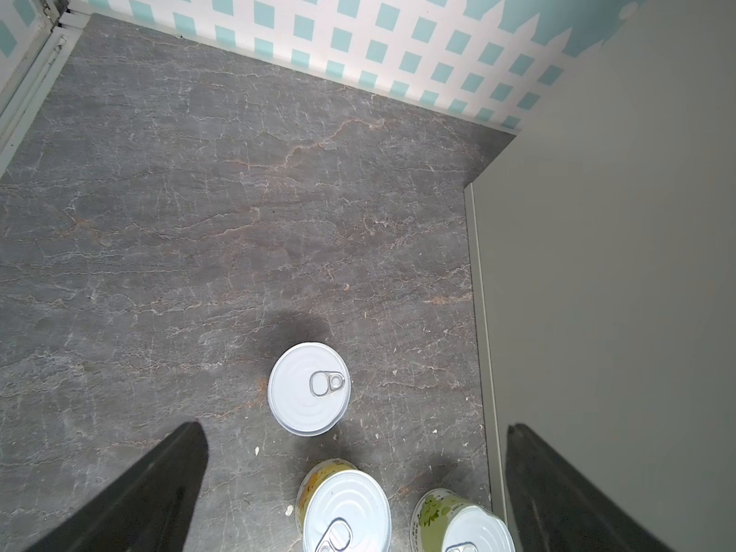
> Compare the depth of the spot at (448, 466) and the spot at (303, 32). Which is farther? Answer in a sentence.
I'd go with the spot at (303, 32).
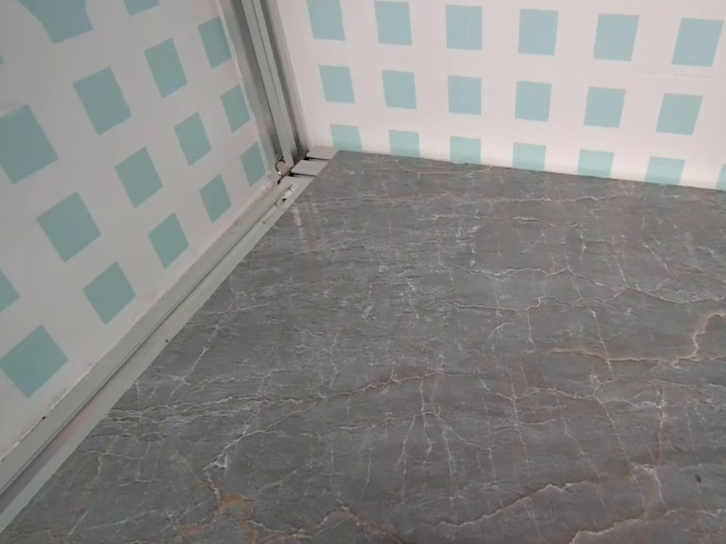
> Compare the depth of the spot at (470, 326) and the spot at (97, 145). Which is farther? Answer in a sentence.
I'd go with the spot at (97, 145).
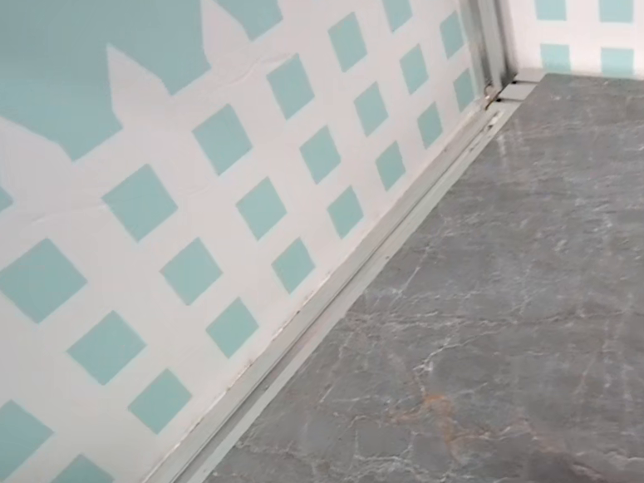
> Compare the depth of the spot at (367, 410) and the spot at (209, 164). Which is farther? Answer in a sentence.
I'd go with the spot at (209, 164).
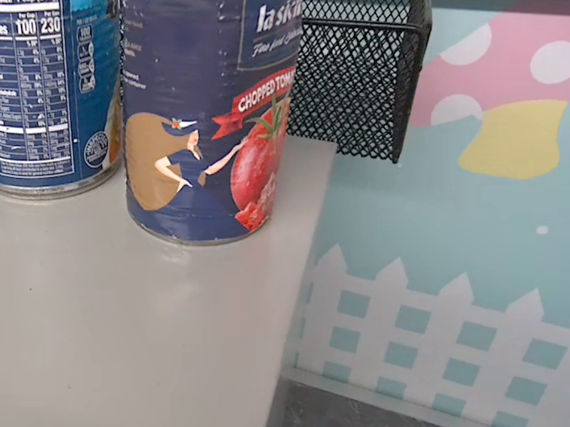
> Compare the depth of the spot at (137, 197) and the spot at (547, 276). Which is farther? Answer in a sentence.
I'd go with the spot at (547, 276).
